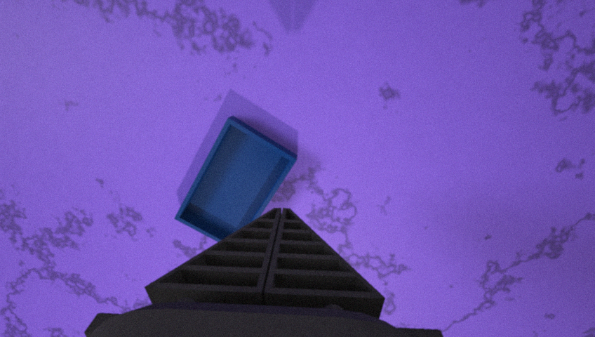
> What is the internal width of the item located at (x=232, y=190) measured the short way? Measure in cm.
4.3
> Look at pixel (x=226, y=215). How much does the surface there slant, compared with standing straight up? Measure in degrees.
90
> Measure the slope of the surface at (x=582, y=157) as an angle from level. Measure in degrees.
0
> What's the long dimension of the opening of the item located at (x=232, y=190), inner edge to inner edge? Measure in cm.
7.5
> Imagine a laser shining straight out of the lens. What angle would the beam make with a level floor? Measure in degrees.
72
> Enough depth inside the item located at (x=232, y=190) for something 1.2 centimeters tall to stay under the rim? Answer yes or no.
No.
